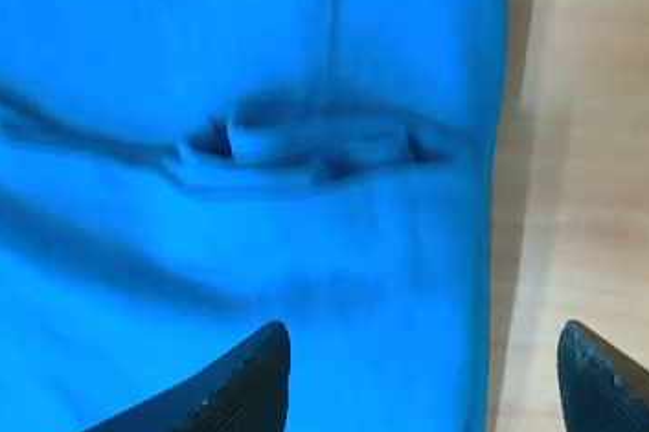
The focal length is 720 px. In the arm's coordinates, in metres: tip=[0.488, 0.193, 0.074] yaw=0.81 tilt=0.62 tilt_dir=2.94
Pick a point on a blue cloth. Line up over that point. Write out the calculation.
Blue cloth: pixel (177, 81)
Where the gripper would land: (483, 265)
Offset right in the picture ≈ -0.092 m
Offset up in the picture ≈ 0.043 m
Picture right, in the arm's axes = (cos(yaw), sin(yaw)) = (cos(0.81), sin(0.81)) = (0.689, 0.724)
Picture up, in the arm's axes = (-sin(yaw), cos(yaw)) = (-0.724, 0.689)
Move = offset right × picture right + offset up × picture up = -0.092 × (0.689, 0.724) + 0.043 × (-0.724, 0.689) = (-0.095, -0.037) m
New position = tip + move = (0.488, 0.193) + (-0.095, -0.037) = (0.393, 0.156) m
Distance to move = √((-0.095)² + (-0.037)²) = 0.102 m
Already lined up (within 0.02 m)? 0.102 ≥ 0.02, so no
